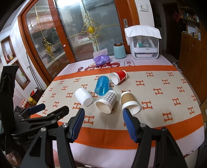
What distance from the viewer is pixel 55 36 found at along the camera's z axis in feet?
2.426

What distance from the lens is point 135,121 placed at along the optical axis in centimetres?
8.6

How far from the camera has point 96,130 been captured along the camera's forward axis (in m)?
0.283

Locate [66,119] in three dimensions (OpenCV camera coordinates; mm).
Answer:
(-187, 157, 344)

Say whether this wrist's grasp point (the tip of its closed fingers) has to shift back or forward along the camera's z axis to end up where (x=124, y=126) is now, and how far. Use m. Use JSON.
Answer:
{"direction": "forward", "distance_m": 0.143}

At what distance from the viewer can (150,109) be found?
0.289 m

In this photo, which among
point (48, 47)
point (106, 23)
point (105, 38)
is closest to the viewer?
point (106, 23)

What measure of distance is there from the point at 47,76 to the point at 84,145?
56.15 inches

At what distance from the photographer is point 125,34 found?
580mm

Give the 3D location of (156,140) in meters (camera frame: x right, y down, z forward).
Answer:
(0.061, 0.060, 0.061)

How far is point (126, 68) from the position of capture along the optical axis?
1.785ft

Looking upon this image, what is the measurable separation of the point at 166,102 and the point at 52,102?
68.0cm

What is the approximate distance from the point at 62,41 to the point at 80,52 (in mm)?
283

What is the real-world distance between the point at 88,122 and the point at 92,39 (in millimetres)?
781

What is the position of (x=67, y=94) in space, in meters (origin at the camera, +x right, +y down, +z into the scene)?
(-0.243, 0.039, 0.485)

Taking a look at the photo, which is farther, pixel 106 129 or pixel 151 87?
pixel 151 87

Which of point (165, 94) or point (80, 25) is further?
point (80, 25)

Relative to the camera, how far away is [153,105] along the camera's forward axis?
0.975 ft

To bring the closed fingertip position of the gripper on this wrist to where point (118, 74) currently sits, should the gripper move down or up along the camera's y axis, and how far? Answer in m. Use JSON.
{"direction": "up", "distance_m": 0.114}

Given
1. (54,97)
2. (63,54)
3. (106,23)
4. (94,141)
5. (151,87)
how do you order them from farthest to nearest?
1. (63,54)
2. (106,23)
3. (54,97)
4. (151,87)
5. (94,141)

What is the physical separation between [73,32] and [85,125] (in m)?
0.886

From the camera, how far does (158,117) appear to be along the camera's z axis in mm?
254

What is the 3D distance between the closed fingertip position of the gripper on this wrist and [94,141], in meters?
0.208

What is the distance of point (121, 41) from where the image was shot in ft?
2.295

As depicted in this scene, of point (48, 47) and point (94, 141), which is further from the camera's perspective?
point (48, 47)

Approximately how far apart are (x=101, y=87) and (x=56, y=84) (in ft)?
1.548

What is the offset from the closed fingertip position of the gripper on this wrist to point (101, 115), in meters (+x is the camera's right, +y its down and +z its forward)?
(-0.012, 0.078, 0.202)
